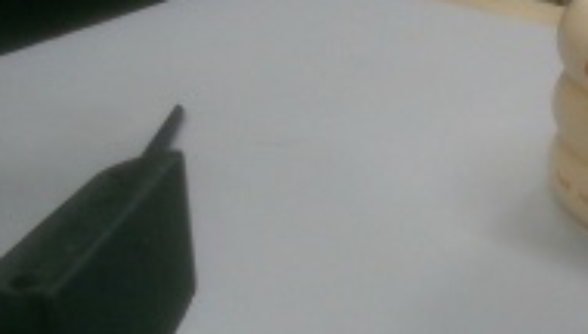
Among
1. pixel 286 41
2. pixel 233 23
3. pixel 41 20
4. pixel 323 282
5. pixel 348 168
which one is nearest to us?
pixel 323 282

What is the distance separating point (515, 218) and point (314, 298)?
104 mm

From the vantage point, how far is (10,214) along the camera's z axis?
371mm

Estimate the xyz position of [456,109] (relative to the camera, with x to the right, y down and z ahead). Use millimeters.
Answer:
(101, -35, 407)

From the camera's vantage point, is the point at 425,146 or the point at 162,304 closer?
the point at 162,304

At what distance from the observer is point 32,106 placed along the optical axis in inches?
18.76

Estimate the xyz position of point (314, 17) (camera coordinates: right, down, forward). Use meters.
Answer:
(0.019, -0.126, 0.561)

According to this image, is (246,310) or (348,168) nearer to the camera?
(246,310)

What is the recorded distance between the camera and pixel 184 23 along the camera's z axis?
0.581 m

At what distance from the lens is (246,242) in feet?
1.064

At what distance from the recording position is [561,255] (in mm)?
284

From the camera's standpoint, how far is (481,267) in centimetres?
28.6

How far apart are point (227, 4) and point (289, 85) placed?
0.182 m

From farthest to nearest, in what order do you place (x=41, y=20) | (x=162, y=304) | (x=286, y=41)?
(x=41, y=20)
(x=286, y=41)
(x=162, y=304)

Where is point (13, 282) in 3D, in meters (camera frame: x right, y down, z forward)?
(-0.027, 0.011, 0.070)

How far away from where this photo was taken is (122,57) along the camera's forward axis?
20.92 inches

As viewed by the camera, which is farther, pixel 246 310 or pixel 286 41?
pixel 286 41

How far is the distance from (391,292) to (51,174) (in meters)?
0.217

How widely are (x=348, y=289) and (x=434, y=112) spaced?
160 millimetres

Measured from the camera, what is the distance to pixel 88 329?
0.075 metres

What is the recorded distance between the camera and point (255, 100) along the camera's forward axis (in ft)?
1.475

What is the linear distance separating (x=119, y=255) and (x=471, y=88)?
0.378 metres

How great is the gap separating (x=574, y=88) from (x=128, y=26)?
0.411 m
